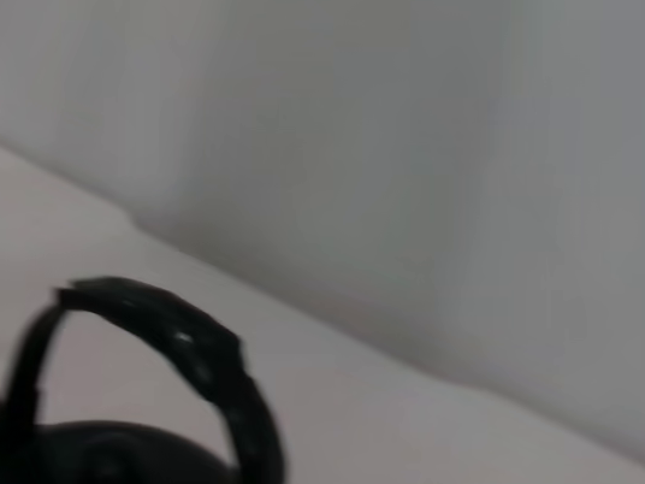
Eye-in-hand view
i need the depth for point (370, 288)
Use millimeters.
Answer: 610 mm
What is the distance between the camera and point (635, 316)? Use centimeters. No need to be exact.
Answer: 49 cm
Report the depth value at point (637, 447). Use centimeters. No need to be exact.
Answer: 51 cm
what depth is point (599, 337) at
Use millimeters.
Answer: 505 mm
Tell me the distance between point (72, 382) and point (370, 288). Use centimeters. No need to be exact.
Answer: 25 cm
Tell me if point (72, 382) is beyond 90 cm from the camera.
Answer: No
